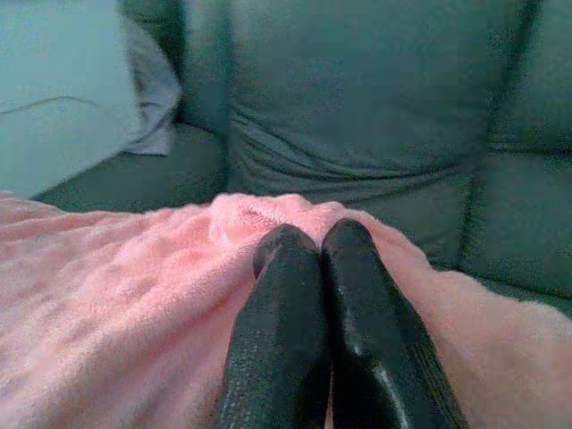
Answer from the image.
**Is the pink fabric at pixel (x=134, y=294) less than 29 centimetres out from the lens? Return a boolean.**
true

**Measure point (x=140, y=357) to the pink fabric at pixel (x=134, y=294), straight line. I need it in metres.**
approximately 0.04 metres

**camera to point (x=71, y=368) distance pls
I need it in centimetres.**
approximately 8 centimetres

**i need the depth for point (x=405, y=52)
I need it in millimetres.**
approximately 561 millimetres

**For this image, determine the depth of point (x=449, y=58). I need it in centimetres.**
approximately 55 centimetres

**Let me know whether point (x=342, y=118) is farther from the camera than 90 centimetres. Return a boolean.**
false

